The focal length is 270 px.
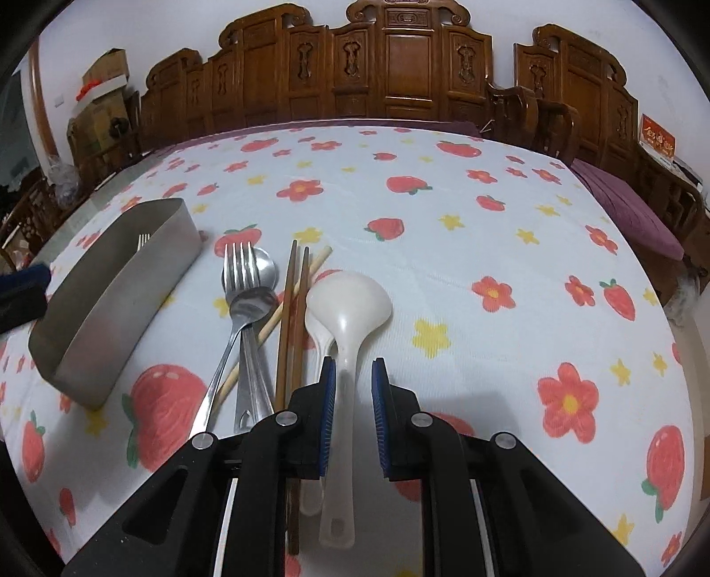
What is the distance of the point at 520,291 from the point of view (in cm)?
18.5

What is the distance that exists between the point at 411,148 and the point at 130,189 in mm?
636

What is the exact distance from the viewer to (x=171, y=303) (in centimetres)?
19.9

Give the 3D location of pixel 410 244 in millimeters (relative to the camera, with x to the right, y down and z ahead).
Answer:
(48, -47, 225)

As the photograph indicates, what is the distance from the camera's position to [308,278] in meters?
0.205

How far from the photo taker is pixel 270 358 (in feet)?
0.534

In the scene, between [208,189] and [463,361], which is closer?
[463,361]

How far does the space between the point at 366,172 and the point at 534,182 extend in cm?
25.6

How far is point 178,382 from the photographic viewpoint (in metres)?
0.152

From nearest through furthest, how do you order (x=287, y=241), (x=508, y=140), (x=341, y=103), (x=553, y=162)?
(x=287, y=241) → (x=553, y=162) → (x=508, y=140) → (x=341, y=103)

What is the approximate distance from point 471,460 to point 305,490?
0.279 feet

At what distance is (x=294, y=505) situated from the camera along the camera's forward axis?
0.102m

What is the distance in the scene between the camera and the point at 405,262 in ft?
0.691

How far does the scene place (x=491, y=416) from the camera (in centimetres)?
12.9

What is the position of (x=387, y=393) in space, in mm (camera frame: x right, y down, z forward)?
(12, 35, 97)

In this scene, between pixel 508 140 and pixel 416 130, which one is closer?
pixel 416 130

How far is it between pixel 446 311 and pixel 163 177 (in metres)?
0.613

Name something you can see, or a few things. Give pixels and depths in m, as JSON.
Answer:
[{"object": "larger white plastic ladle-shaped spoon", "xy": [351, 306], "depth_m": 0.161}, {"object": "steel fork", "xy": [234, 285], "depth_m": 0.190}]
